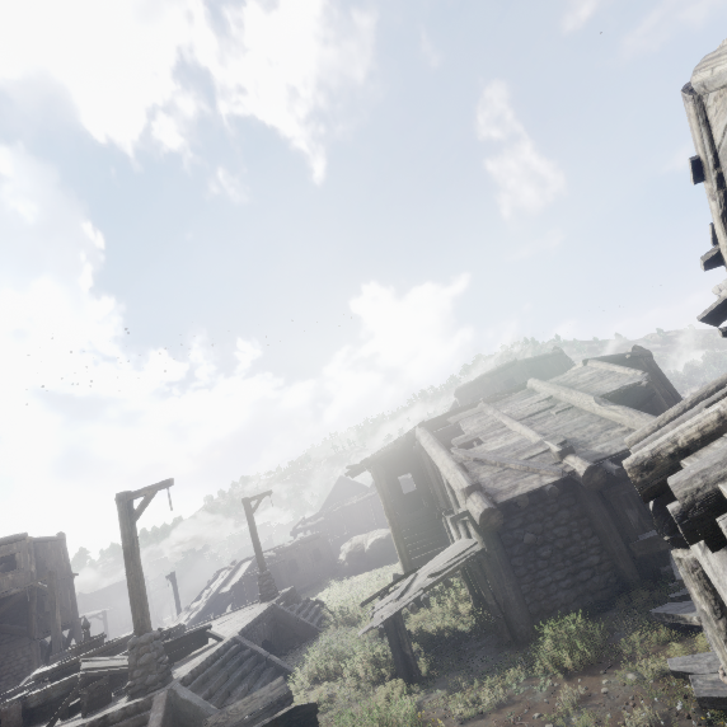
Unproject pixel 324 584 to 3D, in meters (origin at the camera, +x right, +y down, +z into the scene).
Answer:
(-2.75, 15.77, 29.33)

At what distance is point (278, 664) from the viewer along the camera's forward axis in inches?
480

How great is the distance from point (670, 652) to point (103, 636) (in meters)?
17.3

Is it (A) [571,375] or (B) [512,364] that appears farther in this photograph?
(B) [512,364]

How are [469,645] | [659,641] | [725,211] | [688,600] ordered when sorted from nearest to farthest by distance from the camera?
[725,211] → [659,641] → [688,600] → [469,645]

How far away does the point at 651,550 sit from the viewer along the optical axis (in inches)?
364

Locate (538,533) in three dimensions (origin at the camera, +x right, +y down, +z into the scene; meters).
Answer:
(4.09, 3.97, 9.53)

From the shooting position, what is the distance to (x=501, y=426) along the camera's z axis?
13.1 meters

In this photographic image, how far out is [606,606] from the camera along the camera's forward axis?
8.72m

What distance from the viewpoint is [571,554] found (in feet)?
30.5

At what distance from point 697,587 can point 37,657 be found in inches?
1348

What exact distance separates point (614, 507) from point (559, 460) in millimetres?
1568

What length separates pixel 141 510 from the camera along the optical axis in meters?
11.2

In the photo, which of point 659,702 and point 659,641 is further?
point 659,641

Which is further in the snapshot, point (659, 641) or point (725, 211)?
point (659, 641)

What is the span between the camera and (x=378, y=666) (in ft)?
32.1

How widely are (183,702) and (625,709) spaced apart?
338 inches

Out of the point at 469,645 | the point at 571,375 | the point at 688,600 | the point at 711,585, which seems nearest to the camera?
the point at 711,585

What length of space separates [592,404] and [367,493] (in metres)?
31.7

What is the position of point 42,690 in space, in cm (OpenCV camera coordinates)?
(-912, 931, 1177)

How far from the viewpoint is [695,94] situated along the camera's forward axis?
4488 mm

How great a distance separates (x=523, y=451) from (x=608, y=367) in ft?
20.0

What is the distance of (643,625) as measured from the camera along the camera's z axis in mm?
7379
